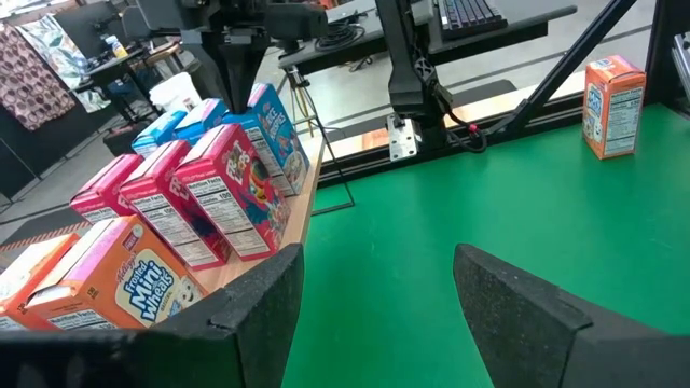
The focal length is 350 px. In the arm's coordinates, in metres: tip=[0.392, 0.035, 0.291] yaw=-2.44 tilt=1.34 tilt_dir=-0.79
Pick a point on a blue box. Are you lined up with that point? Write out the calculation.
Blue box: at (270, 128)
Where the gripper would land if lowered vertically: below the picture
Gap right in the picture ≈ -0.118 m
Gap up in the picture ≈ 0.291 m
Picture right, in the arm's axes = (cos(yaw), sin(yaw)) = (cos(-2.44), sin(-2.44)) = (-0.764, -0.645)
Picture up, in the arm's axes = (-sin(yaw), cos(yaw)) = (0.645, -0.764)
Move = gap right · picture right + gap up · picture up = -0.118 · (-0.764, -0.645) + 0.291 · (0.645, -0.764) = (0.278, -0.146) m
Goal = tip + move = (0.392, 0.035) + (0.278, -0.146) = (0.670, -0.111) m
Distance to move = √(0.278² + (-0.146)²) = 0.314 m
Lined up (within 0.02 m)? 0.314 ≥ 0.02, so no
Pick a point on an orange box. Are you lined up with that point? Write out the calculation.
Orange box: at (119, 285)
Where the gripper would land if lowered vertically: below the picture
Gap right in the picture ≈ -0.191 m
Gap up in the picture ≈ 0.083 m
Picture right, in the arm's axes = (cos(yaw), sin(yaw)) = (cos(-2.44), sin(-2.44)) = (-0.764, -0.645)
Picture up, in the arm's axes = (-sin(yaw), cos(yaw)) = (0.645, -0.764)
Move = gap right · picture right + gap up · picture up = -0.191 · (-0.764, -0.645) + 0.083 · (0.645, -0.764) = (0.199, 0.060) m
Goal = tip + move = (0.392, 0.035) + (0.199, 0.060) = (0.591, 0.095) m
Distance to move = √(0.199² + 0.060²) = 0.208 m
Lined up (within 0.02 m)? 0.208 ≥ 0.02, so no
